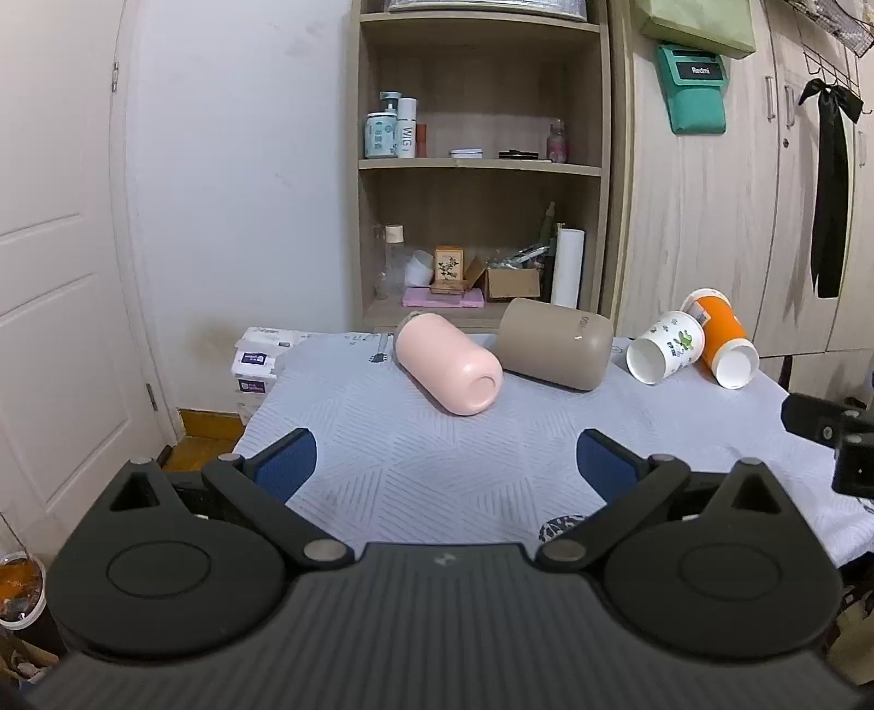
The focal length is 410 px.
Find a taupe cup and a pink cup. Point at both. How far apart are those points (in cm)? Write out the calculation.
Taupe cup: at (557, 344), depth ≈ 36.8 cm
Pink cup: at (448, 366), depth ≈ 33.4 cm
Difference in the image plane ≈ 10.3 cm
Depth difference = 36.8 - 33.4 = 3.4 cm
Straight-line distance = √(difference in the image plane² + depth difference²) = √(10.3² + 3.4²) = 10.8 cm
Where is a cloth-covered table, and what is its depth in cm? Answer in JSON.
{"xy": [437, 470], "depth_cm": 27.8}
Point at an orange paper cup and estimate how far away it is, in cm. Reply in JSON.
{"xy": [721, 339], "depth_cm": 38.9}
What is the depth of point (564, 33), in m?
0.616
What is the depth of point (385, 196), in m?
0.979
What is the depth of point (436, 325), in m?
0.383
